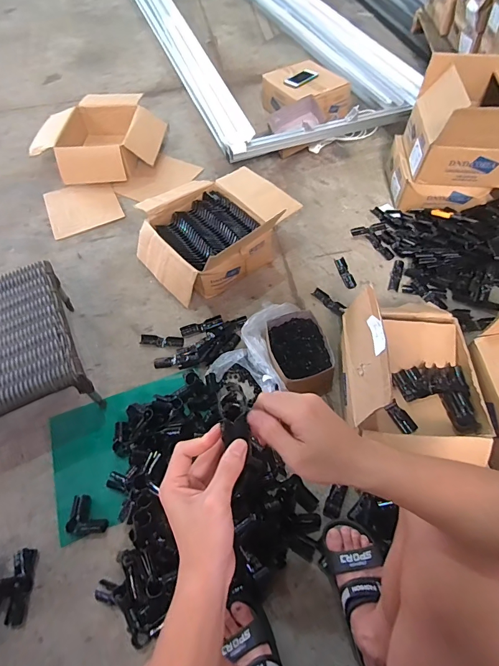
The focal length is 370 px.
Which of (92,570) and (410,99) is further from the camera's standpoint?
(410,99)

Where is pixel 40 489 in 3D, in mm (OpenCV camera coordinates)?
(-487, 364, 866)

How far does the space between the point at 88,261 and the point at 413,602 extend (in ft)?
4.159

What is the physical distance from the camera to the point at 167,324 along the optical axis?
44.19 inches

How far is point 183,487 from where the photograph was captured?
0.370 metres

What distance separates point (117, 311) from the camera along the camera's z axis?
116.0 cm

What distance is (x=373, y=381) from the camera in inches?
30.13

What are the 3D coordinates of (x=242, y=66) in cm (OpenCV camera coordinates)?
(-3.9, -145.6, 204.0)

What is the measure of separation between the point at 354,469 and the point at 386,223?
3.716 ft

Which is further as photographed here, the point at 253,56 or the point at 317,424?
the point at 253,56

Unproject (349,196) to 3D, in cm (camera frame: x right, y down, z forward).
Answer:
(38.0, -51.6, 140.9)

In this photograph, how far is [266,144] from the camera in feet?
4.462

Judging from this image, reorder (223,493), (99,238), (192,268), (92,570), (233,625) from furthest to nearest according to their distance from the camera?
(99,238), (192,268), (92,570), (233,625), (223,493)

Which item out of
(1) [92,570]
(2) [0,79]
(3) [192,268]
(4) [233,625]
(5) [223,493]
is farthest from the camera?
(2) [0,79]

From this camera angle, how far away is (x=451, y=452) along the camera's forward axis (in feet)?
2.454

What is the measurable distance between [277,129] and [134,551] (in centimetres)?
146.9

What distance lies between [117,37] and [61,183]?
4.347 ft

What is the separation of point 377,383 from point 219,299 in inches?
23.22

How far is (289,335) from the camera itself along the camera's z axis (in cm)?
102.7

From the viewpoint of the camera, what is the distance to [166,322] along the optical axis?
3.696 ft

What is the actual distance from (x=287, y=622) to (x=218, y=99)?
1615mm

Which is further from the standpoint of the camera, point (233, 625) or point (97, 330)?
point (97, 330)

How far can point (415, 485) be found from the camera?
0.373m
